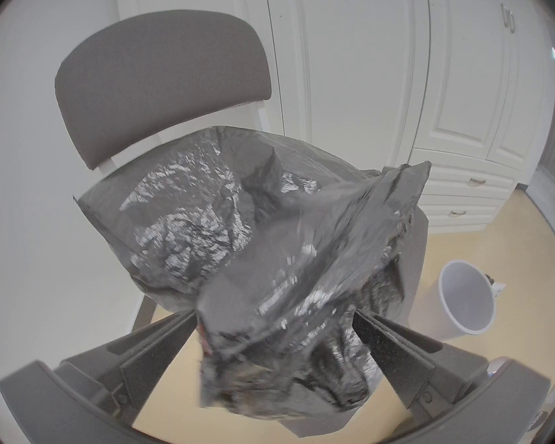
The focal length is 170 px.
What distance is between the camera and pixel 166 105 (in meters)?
0.201

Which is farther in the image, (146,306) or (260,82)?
(146,306)

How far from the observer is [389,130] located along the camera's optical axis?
414 millimetres

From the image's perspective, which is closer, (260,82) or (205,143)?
(205,143)

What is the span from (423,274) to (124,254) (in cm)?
90.4

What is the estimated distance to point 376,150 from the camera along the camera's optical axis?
46.5 centimetres

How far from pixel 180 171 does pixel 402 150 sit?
1.948 ft

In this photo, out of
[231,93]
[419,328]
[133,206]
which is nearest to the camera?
[133,206]

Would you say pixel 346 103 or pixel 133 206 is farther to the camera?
pixel 346 103

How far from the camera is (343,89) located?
0.357 m

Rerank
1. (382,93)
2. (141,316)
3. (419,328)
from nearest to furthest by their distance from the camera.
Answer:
(382,93), (419,328), (141,316)

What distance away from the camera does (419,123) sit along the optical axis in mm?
379

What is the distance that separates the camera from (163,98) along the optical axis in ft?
0.634

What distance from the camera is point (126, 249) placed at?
0.460 feet

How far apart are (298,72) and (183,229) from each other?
43.6 cm

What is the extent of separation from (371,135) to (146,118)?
0.527m

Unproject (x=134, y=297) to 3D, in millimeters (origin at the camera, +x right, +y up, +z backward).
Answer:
(-567, -293, -521)

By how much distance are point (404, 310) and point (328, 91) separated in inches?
18.80

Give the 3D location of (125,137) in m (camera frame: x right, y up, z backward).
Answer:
(-0.211, 0.121, -0.178)

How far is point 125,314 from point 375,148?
3.392ft

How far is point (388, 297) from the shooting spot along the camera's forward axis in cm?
16.0

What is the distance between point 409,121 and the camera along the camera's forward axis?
1.256 ft

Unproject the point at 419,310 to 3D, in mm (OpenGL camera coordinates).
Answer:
(528, -320, -481)
